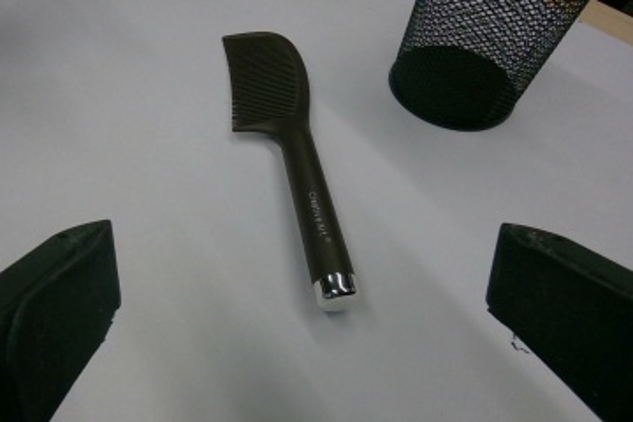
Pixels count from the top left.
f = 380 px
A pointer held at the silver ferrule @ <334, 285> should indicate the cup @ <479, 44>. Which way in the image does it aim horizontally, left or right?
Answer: right
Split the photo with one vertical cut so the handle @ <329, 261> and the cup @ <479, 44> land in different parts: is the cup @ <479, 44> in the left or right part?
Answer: right
